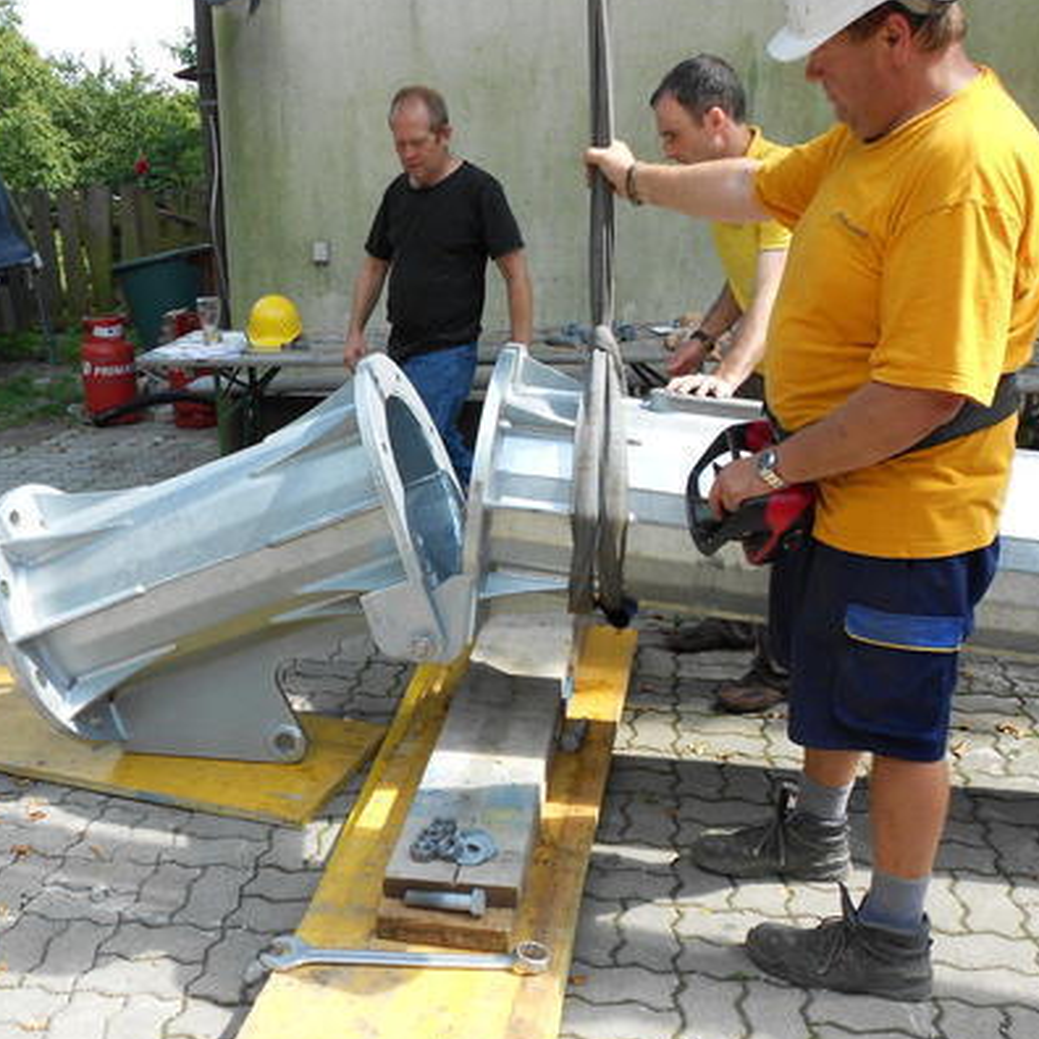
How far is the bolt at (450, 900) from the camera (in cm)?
236.2
